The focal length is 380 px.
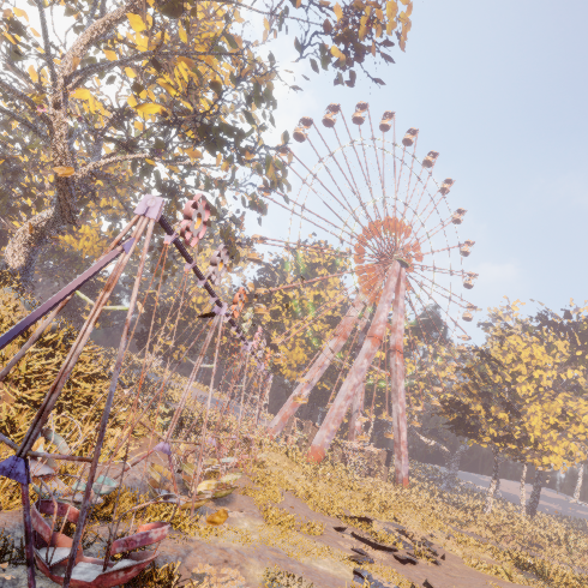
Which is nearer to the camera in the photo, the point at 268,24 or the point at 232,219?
the point at 268,24

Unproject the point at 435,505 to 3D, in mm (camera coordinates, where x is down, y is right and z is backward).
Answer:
(20725, 13845, -37356)

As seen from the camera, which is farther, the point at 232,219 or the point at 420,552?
the point at 232,219

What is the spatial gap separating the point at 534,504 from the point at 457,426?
78.9 feet

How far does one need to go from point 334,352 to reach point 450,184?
38.0 metres

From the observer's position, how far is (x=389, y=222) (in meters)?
51.6

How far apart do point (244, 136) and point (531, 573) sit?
26859 mm

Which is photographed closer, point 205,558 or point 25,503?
point 25,503

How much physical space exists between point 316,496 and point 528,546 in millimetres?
27568

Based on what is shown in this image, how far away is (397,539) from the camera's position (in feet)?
54.2

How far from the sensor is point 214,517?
17.4 feet

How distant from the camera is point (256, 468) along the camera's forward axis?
24647 millimetres

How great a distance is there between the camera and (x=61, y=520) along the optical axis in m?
8.87

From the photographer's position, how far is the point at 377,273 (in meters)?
52.5

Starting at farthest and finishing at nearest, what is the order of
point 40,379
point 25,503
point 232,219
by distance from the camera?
1. point 232,219
2. point 40,379
3. point 25,503

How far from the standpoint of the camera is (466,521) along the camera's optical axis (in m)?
34.8

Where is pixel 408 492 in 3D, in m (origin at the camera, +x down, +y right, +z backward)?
(21.97, 12.73, -42.29)

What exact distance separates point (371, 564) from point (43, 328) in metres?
12.0

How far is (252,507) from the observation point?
49.7ft

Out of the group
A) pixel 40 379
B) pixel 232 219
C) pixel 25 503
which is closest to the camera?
pixel 25 503

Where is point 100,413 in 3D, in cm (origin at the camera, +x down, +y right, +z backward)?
(547, -887, -1785)

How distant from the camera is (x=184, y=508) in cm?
1184

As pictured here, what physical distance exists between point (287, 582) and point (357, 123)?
52279 millimetres
